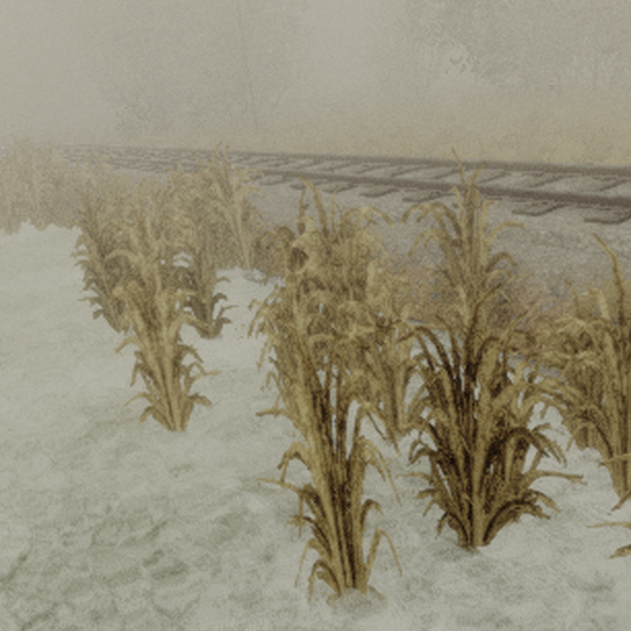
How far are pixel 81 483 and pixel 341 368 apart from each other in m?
3.20

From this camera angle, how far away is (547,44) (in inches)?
871

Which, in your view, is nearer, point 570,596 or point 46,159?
point 570,596

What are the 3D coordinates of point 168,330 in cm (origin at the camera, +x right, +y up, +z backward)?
(-131, -13, -575)

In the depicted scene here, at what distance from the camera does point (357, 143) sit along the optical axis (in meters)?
18.8

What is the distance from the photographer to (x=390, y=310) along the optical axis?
4.81 metres

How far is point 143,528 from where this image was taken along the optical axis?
4.96 meters

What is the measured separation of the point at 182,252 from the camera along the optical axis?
472 inches

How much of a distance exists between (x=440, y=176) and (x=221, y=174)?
155 inches

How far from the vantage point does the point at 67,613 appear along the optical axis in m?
4.23

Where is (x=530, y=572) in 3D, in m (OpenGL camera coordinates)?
(1.31, -1.58, -4.12)

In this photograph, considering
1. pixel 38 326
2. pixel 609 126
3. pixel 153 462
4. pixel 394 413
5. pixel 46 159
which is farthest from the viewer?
pixel 46 159

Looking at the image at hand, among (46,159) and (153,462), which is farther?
(46,159)

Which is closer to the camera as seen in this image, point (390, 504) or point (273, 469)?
point (390, 504)

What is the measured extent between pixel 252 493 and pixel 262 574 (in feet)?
3.02

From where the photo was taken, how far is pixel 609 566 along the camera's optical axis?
13.4 ft

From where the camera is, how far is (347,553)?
3844mm

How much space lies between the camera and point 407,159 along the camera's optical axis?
1254cm

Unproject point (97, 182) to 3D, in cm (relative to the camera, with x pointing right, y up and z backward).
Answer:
(-524, 318, -1551)

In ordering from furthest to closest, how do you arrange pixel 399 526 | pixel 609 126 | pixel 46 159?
pixel 46 159 > pixel 609 126 > pixel 399 526
